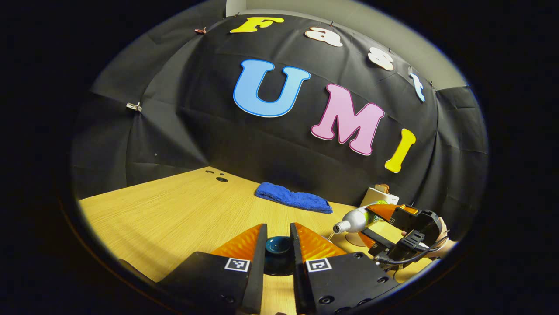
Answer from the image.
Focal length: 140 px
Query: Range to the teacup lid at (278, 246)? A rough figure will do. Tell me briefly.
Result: Close to 11 cm.
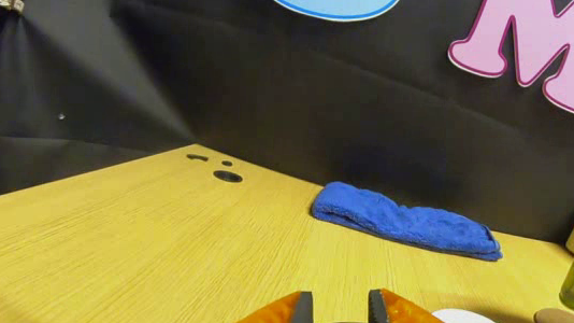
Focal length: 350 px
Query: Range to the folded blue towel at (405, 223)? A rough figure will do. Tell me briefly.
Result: Close to 61 cm.
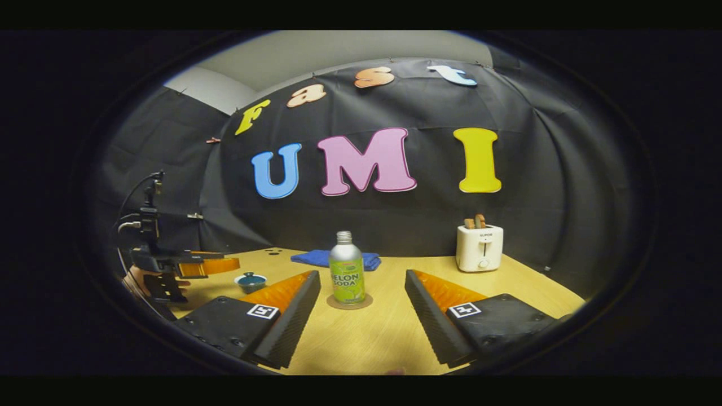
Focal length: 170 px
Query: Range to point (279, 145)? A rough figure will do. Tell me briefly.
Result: Close to 73 cm.
